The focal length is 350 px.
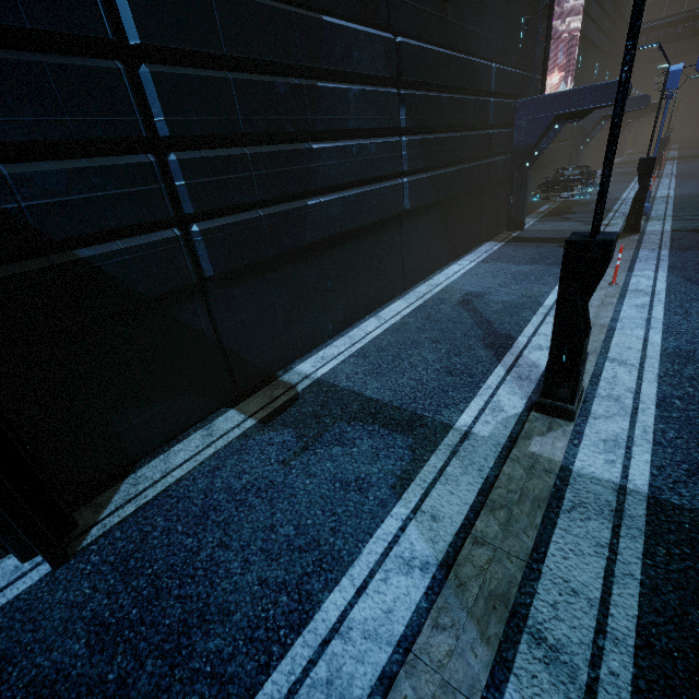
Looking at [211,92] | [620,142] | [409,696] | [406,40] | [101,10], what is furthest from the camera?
[620,142]

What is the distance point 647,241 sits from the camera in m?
11.9

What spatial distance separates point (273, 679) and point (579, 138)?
96.0 ft

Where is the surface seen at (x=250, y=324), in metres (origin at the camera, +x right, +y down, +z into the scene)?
(-1.82, -0.45, 6.42)

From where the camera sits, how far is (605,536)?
3.50 m

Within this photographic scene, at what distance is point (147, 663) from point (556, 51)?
2388cm

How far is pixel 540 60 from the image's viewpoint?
15.5m

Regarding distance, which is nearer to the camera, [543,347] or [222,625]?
[222,625]

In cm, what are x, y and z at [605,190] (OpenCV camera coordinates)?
(272, -169, 371)

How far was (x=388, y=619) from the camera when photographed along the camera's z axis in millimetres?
3117

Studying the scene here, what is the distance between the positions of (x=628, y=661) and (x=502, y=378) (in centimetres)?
391

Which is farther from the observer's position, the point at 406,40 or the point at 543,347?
the point at 406,40

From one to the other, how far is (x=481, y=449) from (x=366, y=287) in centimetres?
533

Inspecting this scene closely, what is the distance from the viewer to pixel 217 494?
15.1 feet

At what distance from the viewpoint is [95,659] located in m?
3.13

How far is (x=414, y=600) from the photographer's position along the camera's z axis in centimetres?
324

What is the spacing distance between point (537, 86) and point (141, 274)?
1867cm

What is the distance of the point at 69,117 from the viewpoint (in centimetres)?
379

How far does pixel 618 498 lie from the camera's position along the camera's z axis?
3838 mm

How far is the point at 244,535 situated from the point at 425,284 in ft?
28.9

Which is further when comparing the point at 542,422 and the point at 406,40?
the point at 406,40

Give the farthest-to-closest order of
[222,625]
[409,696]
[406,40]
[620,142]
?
[620,142], [406,40], [222,625], [409,696]

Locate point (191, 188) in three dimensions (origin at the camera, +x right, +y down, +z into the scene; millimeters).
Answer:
(-2221, -2267, 4918)
